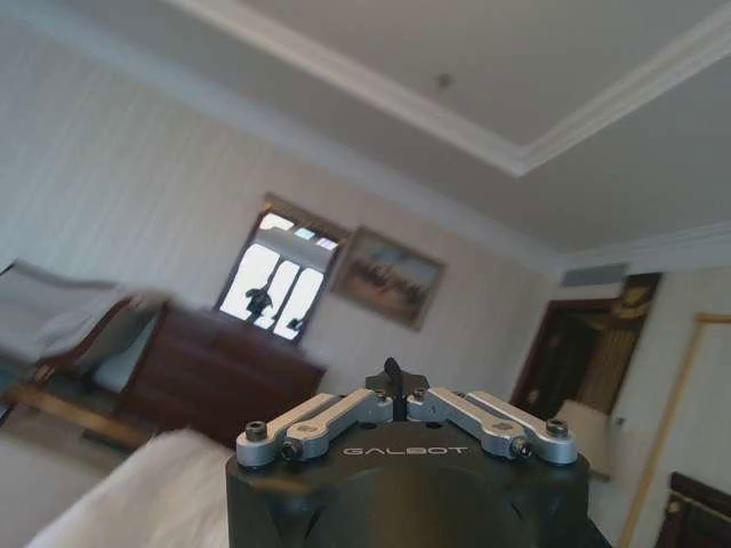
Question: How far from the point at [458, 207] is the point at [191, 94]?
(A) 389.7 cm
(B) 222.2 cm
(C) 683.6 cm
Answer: (B) 222.2 cm

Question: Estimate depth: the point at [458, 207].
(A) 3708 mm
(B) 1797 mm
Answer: (A) 3708 mm

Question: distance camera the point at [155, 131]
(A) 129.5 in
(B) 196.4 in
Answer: (A) 129.5 in

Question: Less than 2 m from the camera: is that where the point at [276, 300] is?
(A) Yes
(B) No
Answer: (B) No

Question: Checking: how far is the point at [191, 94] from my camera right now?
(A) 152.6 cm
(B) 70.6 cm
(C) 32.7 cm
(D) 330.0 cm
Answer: (D) 330.0 cm

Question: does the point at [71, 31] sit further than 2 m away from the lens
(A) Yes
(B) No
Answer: (A) Yes

